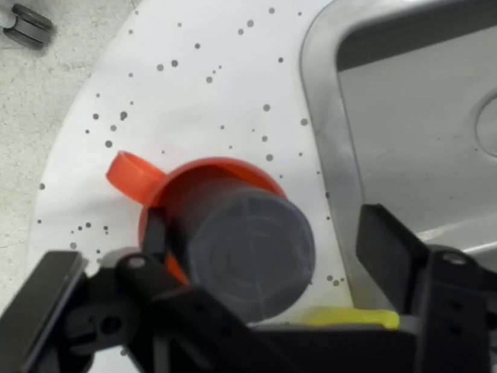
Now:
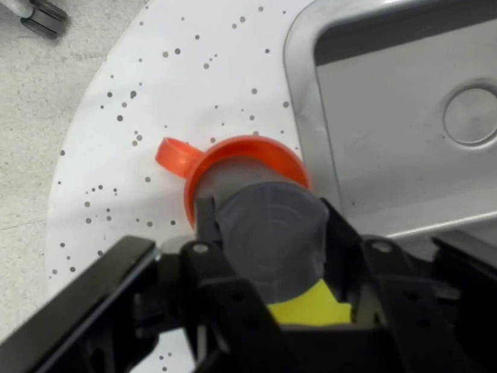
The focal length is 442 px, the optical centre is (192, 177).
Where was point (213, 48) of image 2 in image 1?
[216, 58]
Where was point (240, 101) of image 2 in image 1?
[251, 119]
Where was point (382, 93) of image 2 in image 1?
[406, 102]
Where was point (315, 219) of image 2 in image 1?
moved
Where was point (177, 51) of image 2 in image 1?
[174, 63]
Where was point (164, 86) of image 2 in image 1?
[160, 104]
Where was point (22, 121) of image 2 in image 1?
[8, 136]
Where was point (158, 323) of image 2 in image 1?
on the gripper
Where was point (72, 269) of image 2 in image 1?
hidden
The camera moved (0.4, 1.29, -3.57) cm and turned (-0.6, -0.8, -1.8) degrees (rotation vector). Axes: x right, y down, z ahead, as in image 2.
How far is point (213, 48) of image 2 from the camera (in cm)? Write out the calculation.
Match in image 1: (216, 58)
Lens distortion: small
Corrected for the turn = (216, 58) rotated by (0.6, 0.8, 1.8) degrees = (226, 54)
Disparity in x = 226 − 213 = 13 px
Pixels from centre = 226 − 192 = 34 px
Depth = (focal length × move right − pixels from centre × move ahead) / disparity = (442 × 0.4 − 34 × (-3.57)) / 13 = (176.8 − (-121.38)) / 13 = 298.18 / 13 = 22.9 cm
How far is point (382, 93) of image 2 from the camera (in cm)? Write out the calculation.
Match in image 1: (406, 102)
Lens distortion: small
Corrected for the turn = (406, 102) rotated by (0.6, 0.8, 1.8) degrees = (416, 104)
Disparity in x = 416 − 382 = 34 px
Pixels from centre = 416 − 192 = 224 px
Depth = (focal length × move right − pixels from centre × move ahead) / disparity = (442 × 0.4 − 224 × (-3.57)) / 34 = (176.8 − (-799.68)) / 34 = 976.48 / 34 = 28.7 cm
